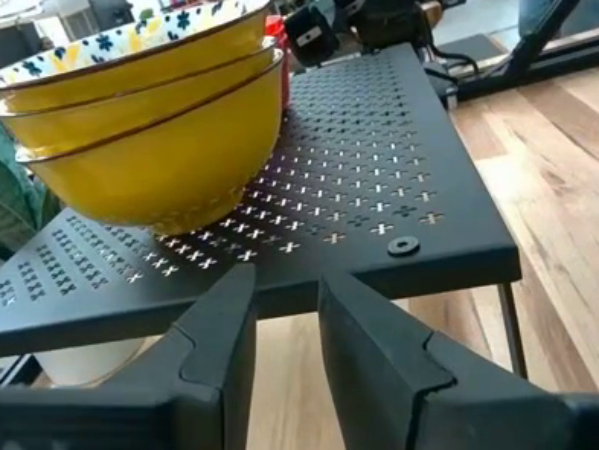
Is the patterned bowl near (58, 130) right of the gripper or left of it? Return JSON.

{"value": "left"}

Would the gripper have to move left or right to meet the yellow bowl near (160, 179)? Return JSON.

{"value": "left"}

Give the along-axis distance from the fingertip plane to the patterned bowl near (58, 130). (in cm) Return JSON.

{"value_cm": 8.3}

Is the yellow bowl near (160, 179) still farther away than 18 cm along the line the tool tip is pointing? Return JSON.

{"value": false}

